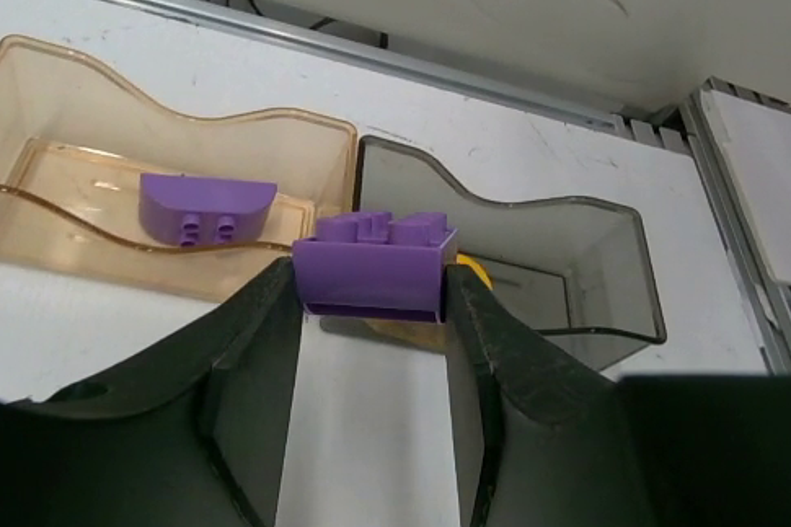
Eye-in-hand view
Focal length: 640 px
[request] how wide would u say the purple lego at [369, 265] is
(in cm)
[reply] ~3.2 centimeters
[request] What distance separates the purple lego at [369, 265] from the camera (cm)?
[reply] ~13.4 centimeters
